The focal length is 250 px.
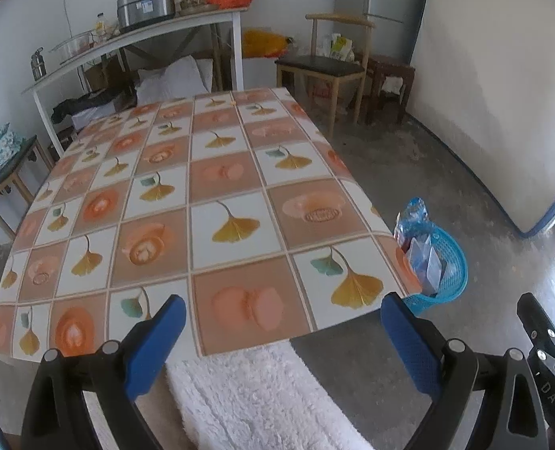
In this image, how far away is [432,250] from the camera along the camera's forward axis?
0.493 metres

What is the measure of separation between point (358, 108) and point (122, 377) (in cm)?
157.4

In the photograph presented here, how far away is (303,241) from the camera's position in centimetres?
24.7

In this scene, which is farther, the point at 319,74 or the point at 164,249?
the point at 319,74

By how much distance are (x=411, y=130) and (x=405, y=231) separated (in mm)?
1236

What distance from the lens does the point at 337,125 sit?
1.421 m

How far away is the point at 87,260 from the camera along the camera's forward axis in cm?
23.3

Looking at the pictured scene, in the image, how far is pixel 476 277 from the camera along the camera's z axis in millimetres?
707

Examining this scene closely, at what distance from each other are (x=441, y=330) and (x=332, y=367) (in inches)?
14.96

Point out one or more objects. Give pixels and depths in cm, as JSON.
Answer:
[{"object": "table", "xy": [243, 270], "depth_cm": 22.6}]

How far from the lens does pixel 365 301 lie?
203mm

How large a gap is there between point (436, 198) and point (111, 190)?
1222 millimetres

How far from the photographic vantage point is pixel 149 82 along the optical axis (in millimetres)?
1127

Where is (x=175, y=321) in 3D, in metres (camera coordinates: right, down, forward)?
(-0.046, 0.043, 0.097)

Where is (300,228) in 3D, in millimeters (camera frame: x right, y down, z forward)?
(25, 3, 259)

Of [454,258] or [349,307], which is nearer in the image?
[349,307]

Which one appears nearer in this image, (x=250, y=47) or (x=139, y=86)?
(x=139, y=86)

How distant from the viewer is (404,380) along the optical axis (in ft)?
1.700
